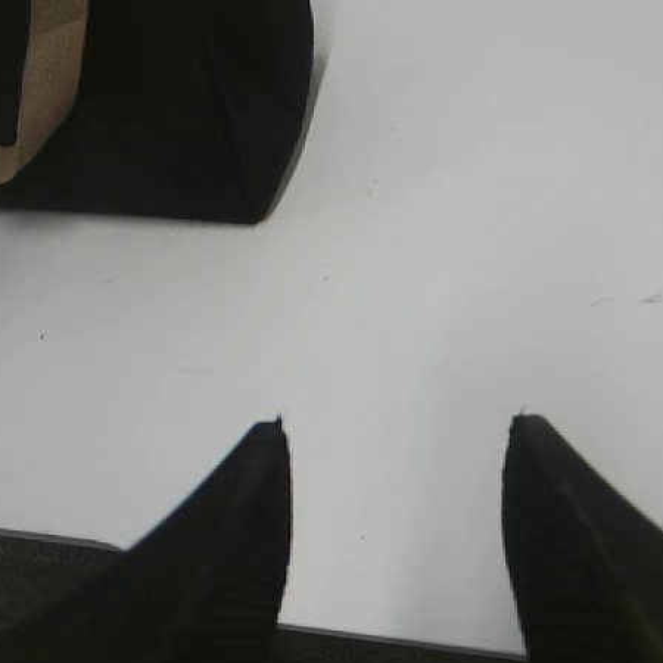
Query: Are the gripper and the bag at (183, 120) aligned to within 4.6 cm?
Result: No
Query: How far does the hand need to go straight ahead to be even with the bag at (183, 120)? No need to be exact. Answer in a sentence.
Result: Measured along the approach axis, the fingertips are short of the bag at (183, 120) by 27 cm.
